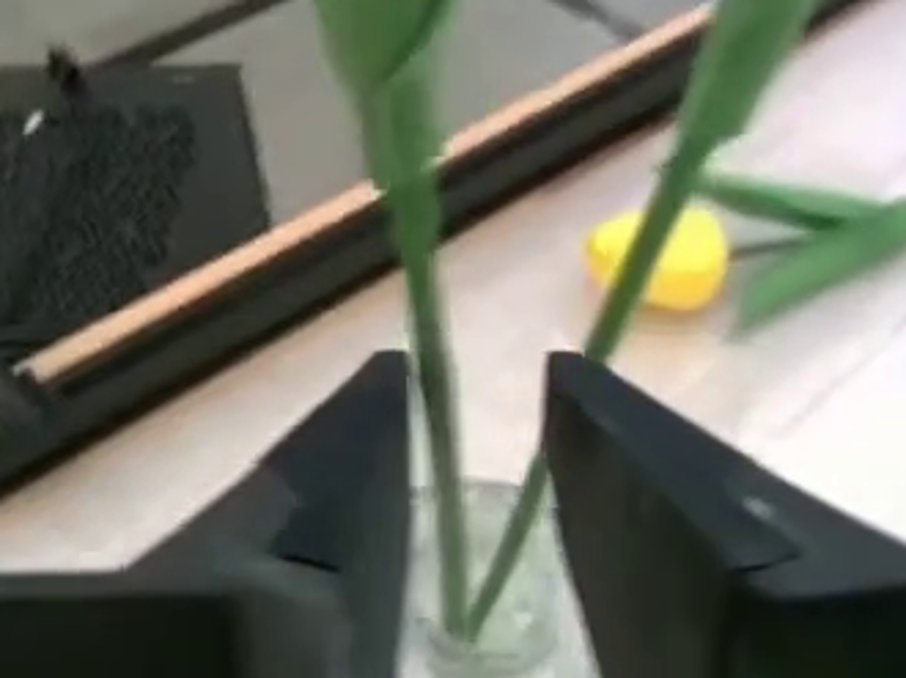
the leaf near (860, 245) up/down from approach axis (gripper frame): down by 2 inches
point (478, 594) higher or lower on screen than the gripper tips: lower
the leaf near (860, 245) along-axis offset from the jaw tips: 8 inches
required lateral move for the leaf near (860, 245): right
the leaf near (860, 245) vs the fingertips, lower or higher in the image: higher
